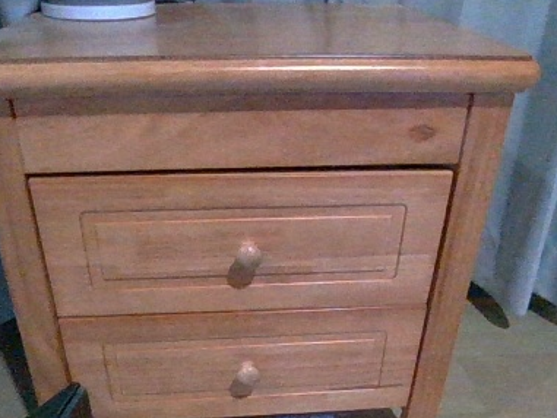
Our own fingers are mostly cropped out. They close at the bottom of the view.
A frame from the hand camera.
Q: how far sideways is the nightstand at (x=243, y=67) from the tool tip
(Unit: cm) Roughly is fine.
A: left by 3 cm
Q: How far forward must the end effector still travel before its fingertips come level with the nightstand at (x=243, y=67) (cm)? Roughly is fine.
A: 38 cm
